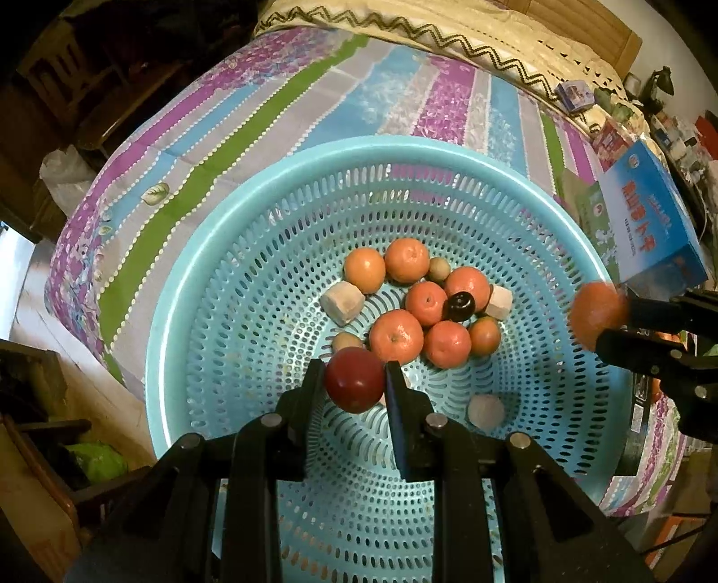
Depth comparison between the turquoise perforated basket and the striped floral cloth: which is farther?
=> striped floral cloth
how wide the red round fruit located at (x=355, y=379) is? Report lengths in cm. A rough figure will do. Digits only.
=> 3
